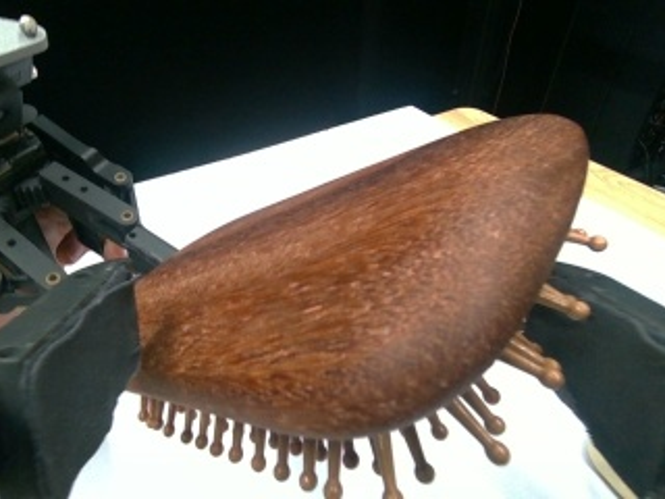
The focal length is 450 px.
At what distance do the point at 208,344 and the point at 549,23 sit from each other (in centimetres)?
143.5

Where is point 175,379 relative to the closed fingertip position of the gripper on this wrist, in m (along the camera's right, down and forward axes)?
(-0.033, 0.020, -0.016)

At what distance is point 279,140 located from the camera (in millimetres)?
1241

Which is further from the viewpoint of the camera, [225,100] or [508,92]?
[508,92]

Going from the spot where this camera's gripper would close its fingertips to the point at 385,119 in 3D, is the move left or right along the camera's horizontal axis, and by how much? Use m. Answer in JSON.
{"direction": "right", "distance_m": 0.064}

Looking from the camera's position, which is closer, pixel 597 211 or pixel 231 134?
pixel 597 211

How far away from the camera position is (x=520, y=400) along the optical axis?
0.27 meters

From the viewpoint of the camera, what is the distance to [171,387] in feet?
0.32

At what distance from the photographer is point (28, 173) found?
181 millimetres

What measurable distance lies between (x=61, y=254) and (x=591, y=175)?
0.49 m

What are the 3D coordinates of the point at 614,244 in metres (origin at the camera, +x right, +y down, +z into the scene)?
(0.222, -0.004, 0.379)

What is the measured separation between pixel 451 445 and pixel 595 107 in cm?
146.8

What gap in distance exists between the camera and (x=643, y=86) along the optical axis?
1.32 metres

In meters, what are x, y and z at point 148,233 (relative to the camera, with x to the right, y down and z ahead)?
(-0.079, -0.007, 0.186)

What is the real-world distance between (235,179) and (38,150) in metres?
0.27

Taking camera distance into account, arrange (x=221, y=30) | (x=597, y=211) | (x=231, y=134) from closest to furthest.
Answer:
(x=597, y=211), (x=221, y=30), (x=231, y=134)

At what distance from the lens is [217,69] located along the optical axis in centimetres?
103.7

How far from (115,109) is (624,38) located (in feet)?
4.36

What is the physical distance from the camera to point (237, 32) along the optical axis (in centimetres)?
101.6

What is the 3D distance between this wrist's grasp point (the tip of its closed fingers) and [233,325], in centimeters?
2.9

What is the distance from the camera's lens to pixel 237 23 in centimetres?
100.7

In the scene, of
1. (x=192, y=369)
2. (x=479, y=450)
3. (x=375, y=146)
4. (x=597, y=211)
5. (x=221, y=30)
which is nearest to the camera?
(x=192, y=369)

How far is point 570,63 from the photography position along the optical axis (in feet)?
4.34

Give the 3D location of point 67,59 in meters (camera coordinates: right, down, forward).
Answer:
(-0.539, -0.387, 0.865)

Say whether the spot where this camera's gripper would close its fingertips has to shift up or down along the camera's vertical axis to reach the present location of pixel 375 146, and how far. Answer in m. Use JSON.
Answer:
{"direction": "up", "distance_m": 0.121}

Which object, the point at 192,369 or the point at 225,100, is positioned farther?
the point at 225,100
